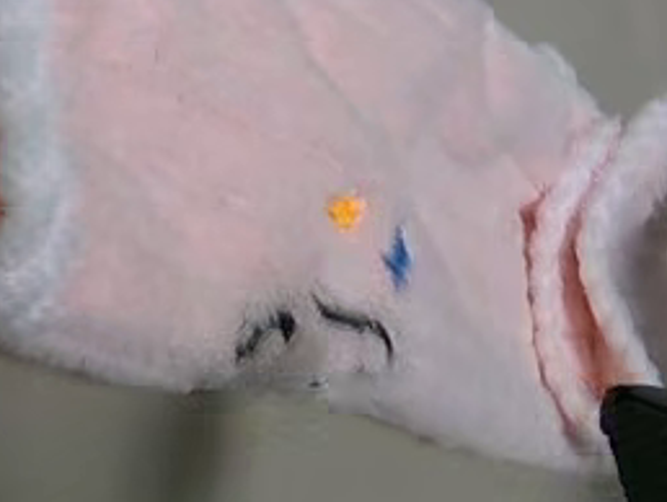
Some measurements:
| towel (x, y) | (241,148) |
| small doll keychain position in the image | not in this picture |
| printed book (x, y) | printed book not visible |
